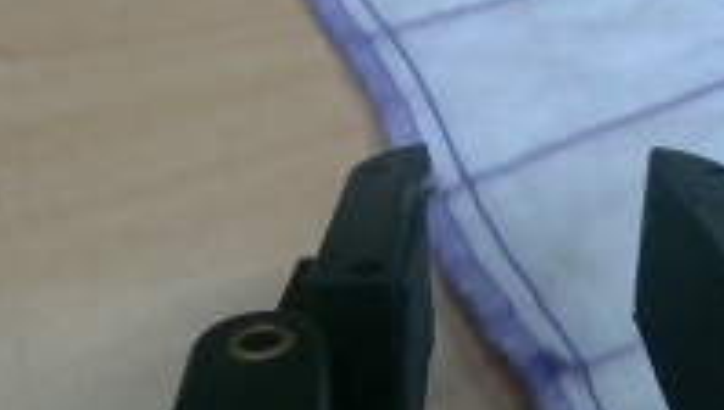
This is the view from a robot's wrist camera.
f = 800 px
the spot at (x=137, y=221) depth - 164 mm.
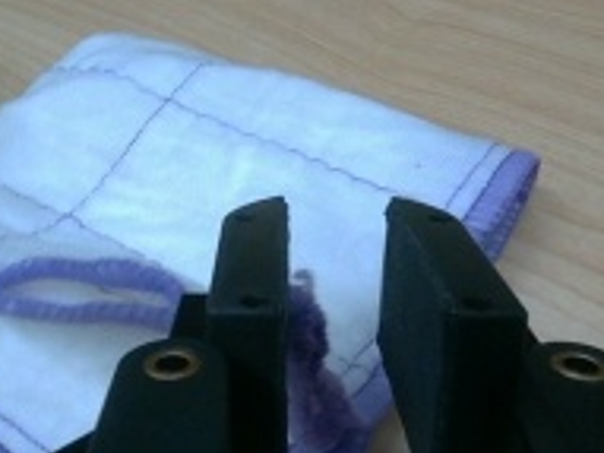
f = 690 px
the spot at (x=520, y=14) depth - 243 mm.
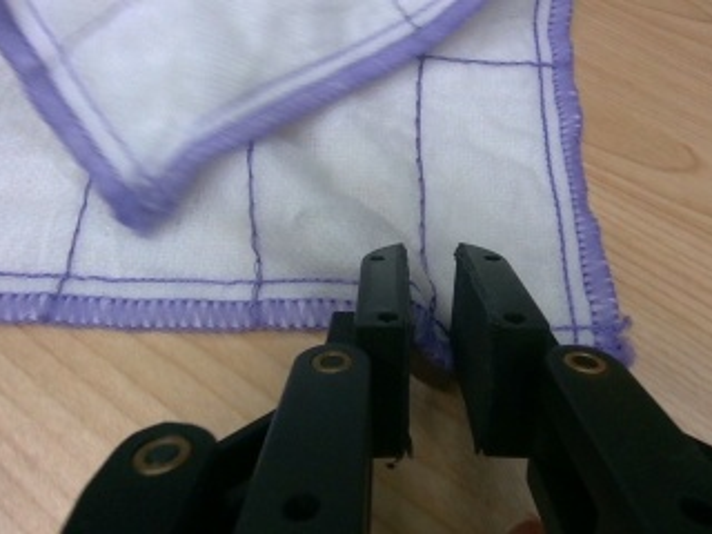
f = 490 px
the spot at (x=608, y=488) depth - 50 mm.
